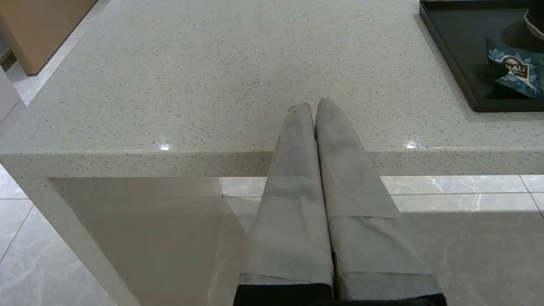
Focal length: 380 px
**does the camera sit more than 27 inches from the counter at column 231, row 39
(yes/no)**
No.

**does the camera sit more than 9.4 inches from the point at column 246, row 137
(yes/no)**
Yes.

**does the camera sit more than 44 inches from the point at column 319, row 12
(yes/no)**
No.

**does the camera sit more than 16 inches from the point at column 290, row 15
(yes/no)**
Yes.

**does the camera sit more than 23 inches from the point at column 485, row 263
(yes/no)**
Yes.

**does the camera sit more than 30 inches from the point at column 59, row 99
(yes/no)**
No.

